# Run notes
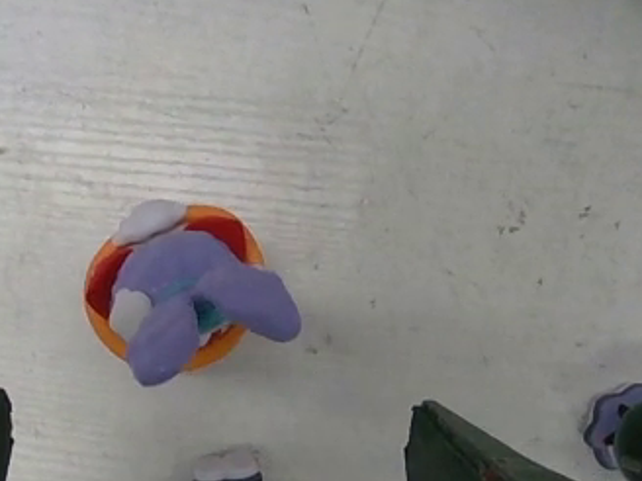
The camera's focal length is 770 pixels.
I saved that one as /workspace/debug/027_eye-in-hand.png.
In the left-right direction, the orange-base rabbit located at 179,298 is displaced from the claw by 7 mm to the left.
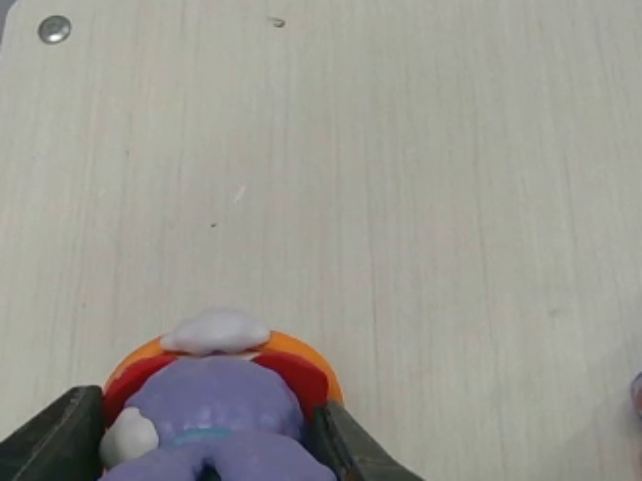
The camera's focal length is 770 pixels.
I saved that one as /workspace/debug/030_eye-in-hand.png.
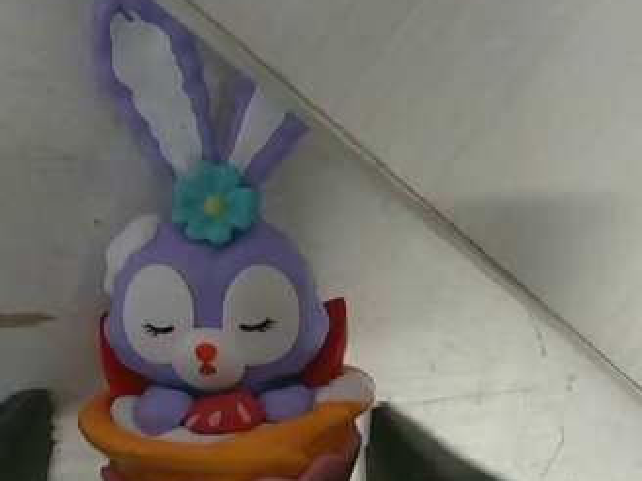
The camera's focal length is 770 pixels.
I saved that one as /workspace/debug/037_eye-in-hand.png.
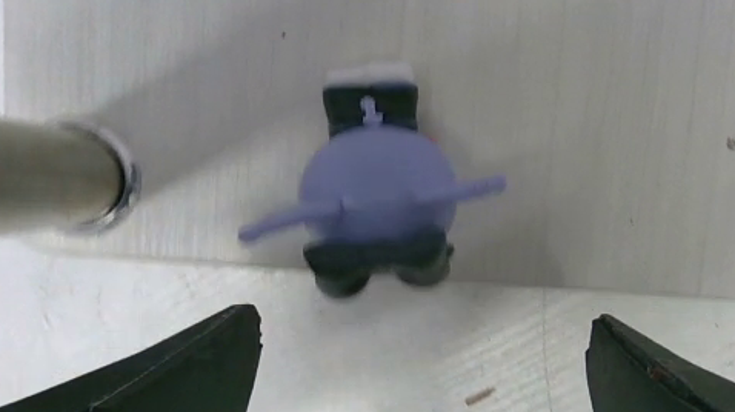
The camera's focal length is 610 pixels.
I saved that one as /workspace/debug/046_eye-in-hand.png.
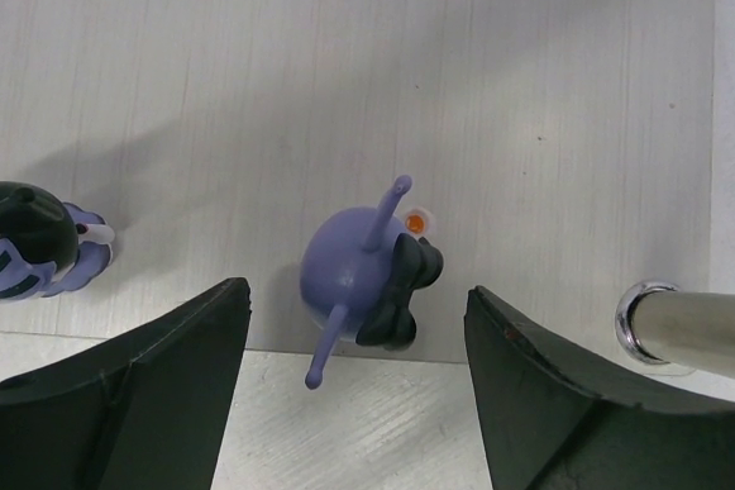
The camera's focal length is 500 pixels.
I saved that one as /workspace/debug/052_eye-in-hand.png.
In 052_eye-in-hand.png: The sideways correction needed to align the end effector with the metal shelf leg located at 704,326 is 103 mm to the right.
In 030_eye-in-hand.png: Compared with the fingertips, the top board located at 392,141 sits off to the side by 52 mm to the right.
